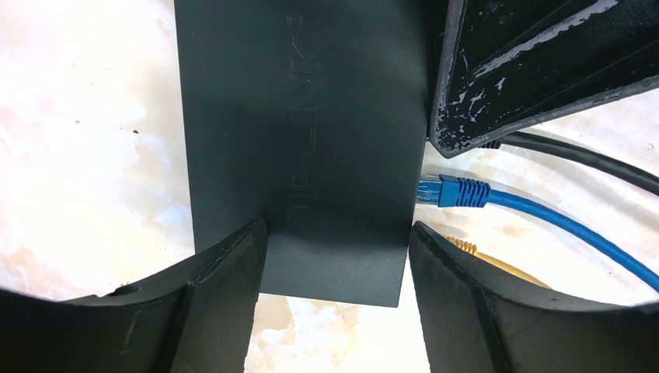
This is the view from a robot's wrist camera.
Of the point at (590, 79) and the point at (144, 164), the one farther from the camera is the point at (144, 164).
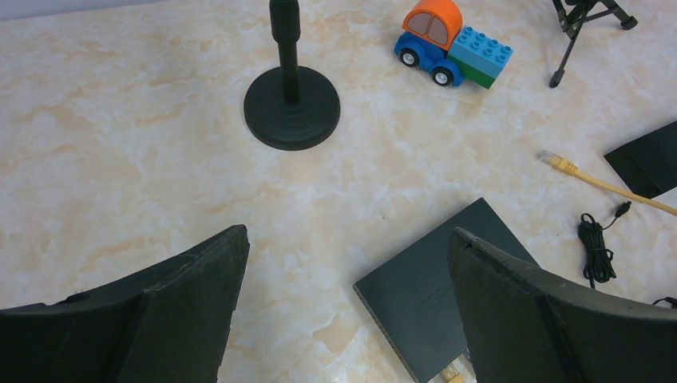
Of the point at (275, 16) and the point at (504, 199), the one farther from the camera is the point at (504, 199).
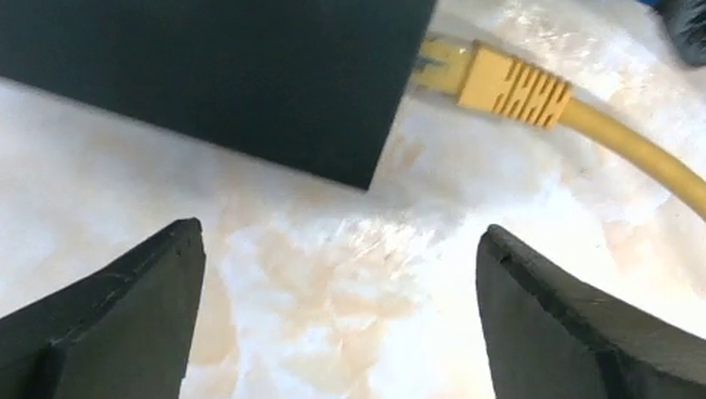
Of the point at (386, 368) and the point at (505, 242), the one farther from the camera is the point at (386, 368).
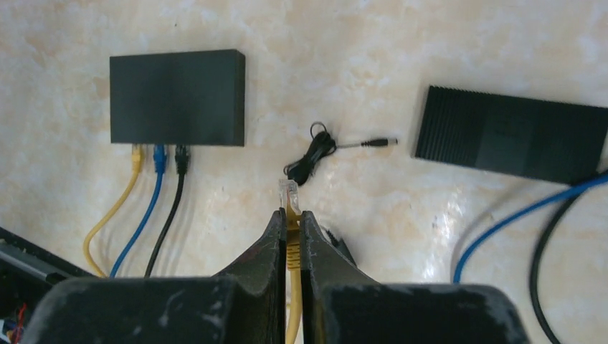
Of the point at (161, 250) and the point at (362, 211), the one farther from the camera is the point at (161, 250).
